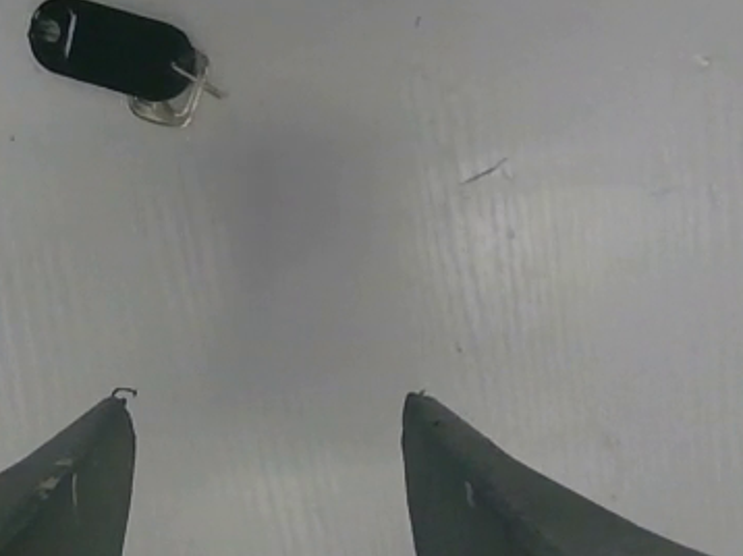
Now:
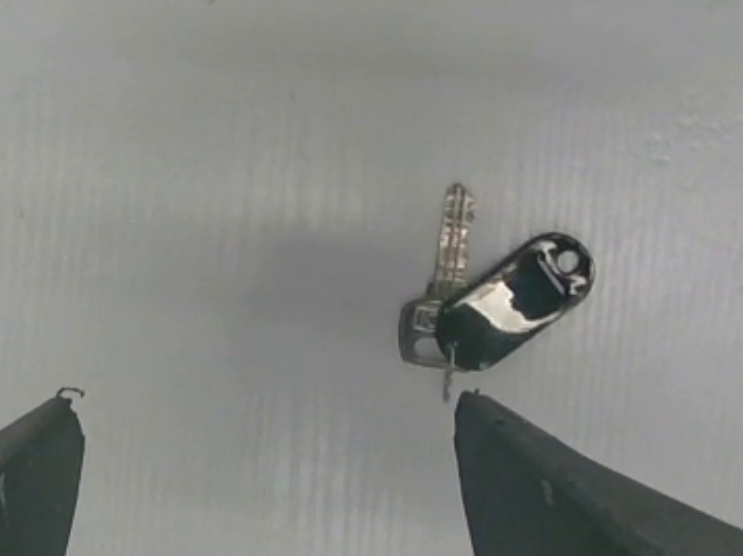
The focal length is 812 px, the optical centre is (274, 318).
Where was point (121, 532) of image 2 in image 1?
out of view
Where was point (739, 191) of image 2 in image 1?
out of view
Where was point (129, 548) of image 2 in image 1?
out of view
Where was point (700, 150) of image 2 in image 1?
out of view
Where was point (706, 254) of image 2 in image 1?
out of view
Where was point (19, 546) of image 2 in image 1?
on the gripper
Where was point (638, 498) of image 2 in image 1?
on the gripper
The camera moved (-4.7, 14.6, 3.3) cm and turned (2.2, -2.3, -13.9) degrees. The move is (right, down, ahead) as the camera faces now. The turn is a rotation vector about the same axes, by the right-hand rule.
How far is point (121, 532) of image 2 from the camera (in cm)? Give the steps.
Same point in image 1: out of view, so can't triangulate
Depth ≈ 25.4 cm
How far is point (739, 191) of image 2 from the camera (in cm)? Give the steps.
Same point in image 1: out of view, so can't triangulate
Depth ≈ 21.4 cm
